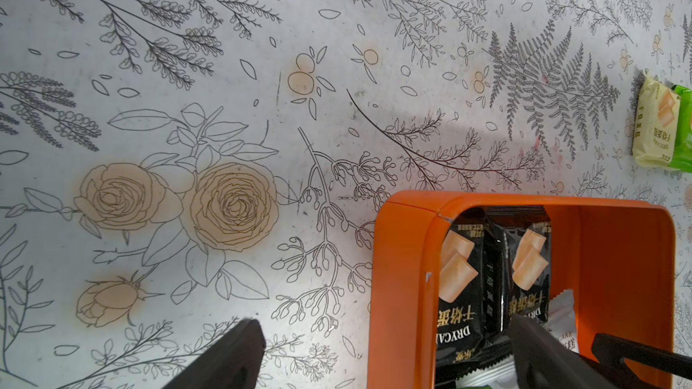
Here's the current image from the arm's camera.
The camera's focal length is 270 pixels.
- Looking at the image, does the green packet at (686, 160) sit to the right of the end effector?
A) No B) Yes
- B) Yes
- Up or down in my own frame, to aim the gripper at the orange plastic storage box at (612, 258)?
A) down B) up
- A) down
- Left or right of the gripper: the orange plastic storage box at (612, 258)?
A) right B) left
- A) right
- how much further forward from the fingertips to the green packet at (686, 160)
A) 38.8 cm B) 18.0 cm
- B) 18.0 cm
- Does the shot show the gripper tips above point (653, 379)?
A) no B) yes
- B) yes
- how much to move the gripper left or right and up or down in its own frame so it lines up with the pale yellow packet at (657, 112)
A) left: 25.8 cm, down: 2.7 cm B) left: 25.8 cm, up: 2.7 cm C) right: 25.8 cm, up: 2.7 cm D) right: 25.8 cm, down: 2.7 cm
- C) right: 25.8 cm, up: 2.7 cm
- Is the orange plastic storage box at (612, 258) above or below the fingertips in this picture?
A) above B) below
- A) above
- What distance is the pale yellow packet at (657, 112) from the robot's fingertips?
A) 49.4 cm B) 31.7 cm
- B) 31.7 cm
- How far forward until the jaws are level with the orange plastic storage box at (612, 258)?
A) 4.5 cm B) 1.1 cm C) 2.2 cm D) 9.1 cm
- D) 9.1 cm
